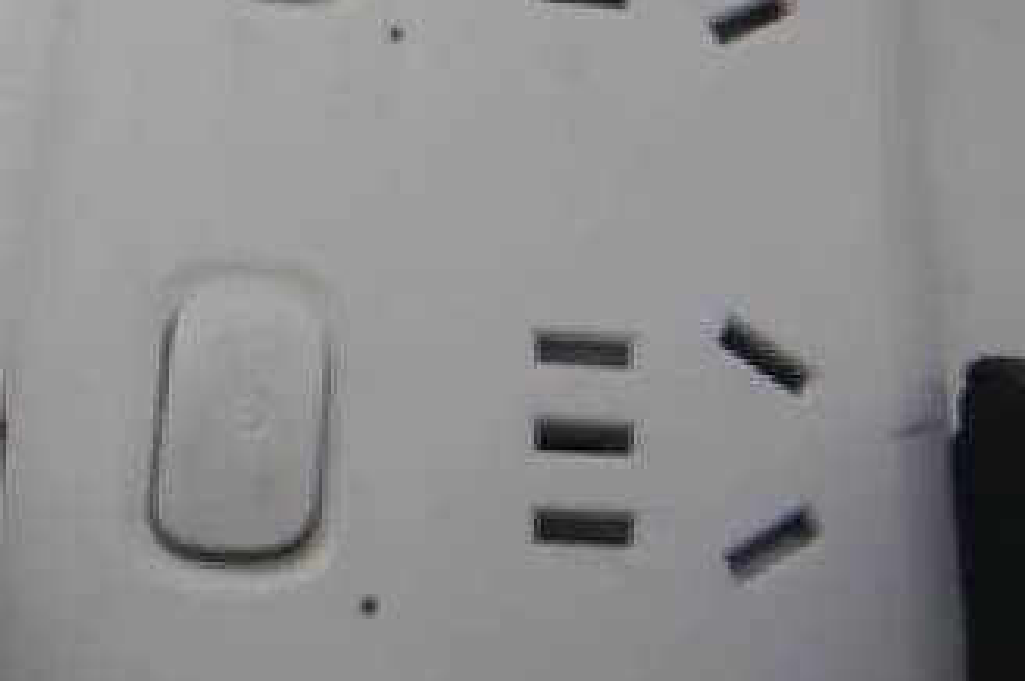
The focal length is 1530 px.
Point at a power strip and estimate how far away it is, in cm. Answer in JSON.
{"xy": [470, 576], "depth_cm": 10.7}
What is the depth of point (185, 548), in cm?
10.5
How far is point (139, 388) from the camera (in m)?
0.108
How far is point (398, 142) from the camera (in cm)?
11.6
